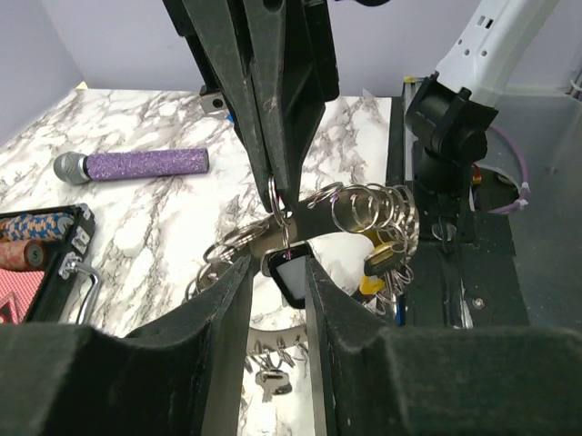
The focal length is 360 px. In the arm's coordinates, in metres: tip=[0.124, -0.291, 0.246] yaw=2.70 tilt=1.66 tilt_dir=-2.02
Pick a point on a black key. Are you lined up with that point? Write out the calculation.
Black key: pixel (287, 263)
Where the gripper would land, going straight down: (311, 425)
Gap right in the picture ≈ 0.002 m
Gap up in the picture ≈ 0.009 m
Picture right, in the arm's axes = (cos(yaw), sin(yaw)) = (cos(2.70), sin(2.70)) = (-0.904, 0.427)
Picture up, in the arm's axes = (-sin(yaw), cos(yaw)) = (-0.427, -0.904)
Move = gap right · picture right + gap up · picture up = 0.002 · (-0.904, 0.427) + 0.009 · (-0.427, -0.904) = (-0.006, -0.007) m
Goal = tip + move = (0.124, -0.291) + (-0.006, -0.007) = (0.118, -0.298) m
Length of the move = √((-0.006)² + (-0.007)²) = 0.009 m
Lined up (within 0.02 m)? 0.009 < 0.02, so yes
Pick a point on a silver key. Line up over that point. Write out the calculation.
Silver key: pixel (271, 381)
Where the gripper would land, going straight down: (311, 425)
Gap right in the picture ≈ -0.037 m
Gap up in the picture ≈ 0.039 m
Picture right, in the arm's axes = (cos(yaw), sin(yaw)) = (cos(2.70), sin(2.70)) = (-0.904, 0.427)
Picture up, in the arm's axes = (-sin(yaw), cos(yaw)) = (-0.427, -0.904)
Move = gap right · picture right + gap up · picture up = -0.037 · (-0.904, 0.427) + 0.039 · (-0.427, -0.904) = (0.017, -0.051) m
Goal = tip + move = (0.124, -0.291) + (0.017, -0.051) = (0.141, -0.342) m
Length of the move = √(0.017² + (-0.051)²) = 0.054 m
Lined up already (within 0.02 m)? 0.054 ≥ 0.02, so no
